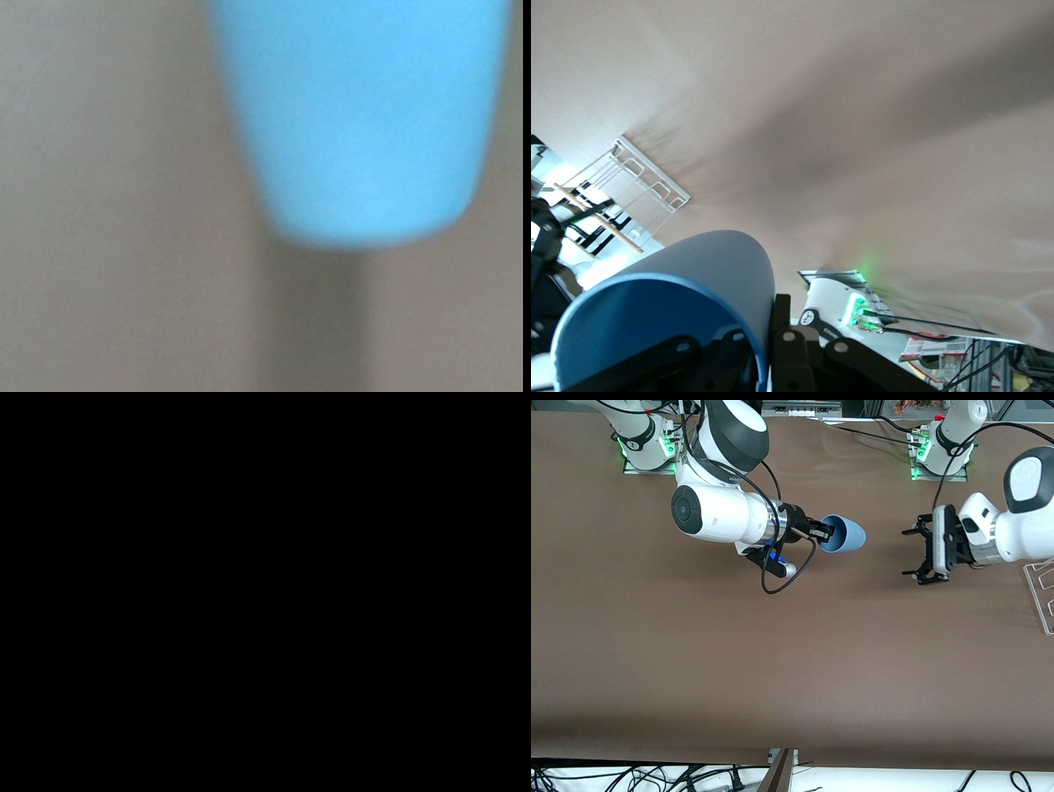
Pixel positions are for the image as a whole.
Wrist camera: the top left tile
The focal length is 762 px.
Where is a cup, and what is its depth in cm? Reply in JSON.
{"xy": [359, 8], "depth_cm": 21.0}
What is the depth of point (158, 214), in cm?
54.7
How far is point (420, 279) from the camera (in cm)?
58.4
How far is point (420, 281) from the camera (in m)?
0.583
